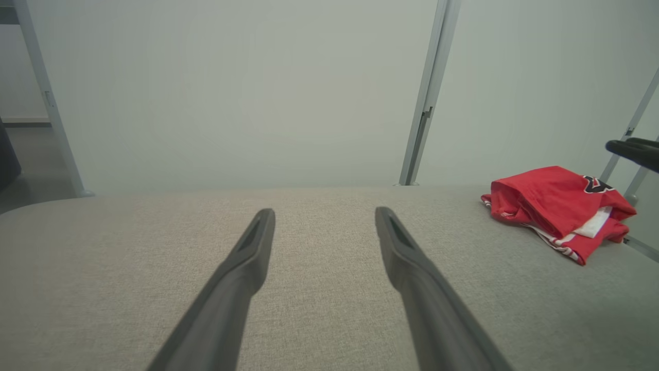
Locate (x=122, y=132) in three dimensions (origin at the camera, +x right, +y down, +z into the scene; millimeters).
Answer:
(-515, -162, 609)

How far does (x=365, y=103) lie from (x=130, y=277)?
67.7cm

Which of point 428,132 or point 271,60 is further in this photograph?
point 428,132

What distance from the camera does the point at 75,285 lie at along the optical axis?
0.791 ft

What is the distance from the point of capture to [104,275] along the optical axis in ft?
0.84

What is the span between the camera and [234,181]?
2.425 feet

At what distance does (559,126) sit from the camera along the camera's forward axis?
35.95 inches

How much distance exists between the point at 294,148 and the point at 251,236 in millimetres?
679

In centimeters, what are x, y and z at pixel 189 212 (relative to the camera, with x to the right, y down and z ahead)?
(-21.2, 2.2, 38.0)

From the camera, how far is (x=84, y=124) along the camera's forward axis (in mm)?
581

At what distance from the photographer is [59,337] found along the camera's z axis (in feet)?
0.64

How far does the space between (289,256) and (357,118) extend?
557 mm

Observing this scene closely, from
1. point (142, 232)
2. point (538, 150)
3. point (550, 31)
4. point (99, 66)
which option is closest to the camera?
point (142, 232)

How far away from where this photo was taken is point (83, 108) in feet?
1.86

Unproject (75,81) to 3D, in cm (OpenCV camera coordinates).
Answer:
(-57.4, -26.3, 53.9)

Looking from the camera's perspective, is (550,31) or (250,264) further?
(550,31)

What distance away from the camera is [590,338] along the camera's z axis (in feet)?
0.79

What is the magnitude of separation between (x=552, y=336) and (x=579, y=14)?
1.03 m

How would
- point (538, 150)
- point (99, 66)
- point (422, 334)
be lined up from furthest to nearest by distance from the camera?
point (538, 150), point (99, 66), point (422, 334)

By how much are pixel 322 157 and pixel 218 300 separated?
72.7 cm

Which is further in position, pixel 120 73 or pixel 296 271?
pixel 120 73

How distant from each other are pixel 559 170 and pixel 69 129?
1049 mm

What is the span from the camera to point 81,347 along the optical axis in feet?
0.62
